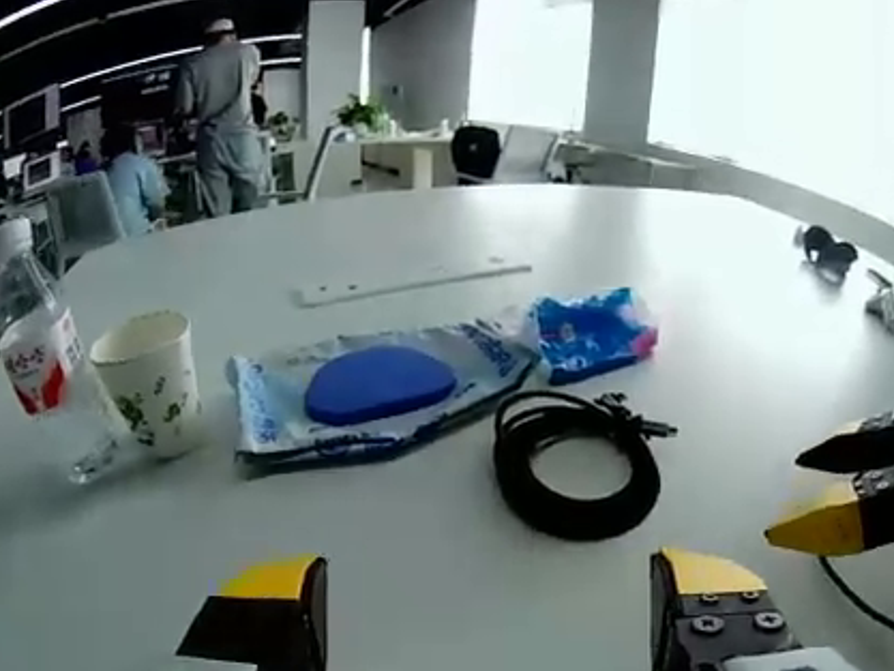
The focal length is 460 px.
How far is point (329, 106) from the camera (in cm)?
471.6
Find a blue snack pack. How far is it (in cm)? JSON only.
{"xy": [599, 333], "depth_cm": 40.8}
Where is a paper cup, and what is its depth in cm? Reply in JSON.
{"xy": [142, 356], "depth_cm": 21.0}
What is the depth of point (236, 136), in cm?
206.6
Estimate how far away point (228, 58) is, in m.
1.749
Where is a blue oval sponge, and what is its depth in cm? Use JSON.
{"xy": [376, 382], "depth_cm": 31.8}
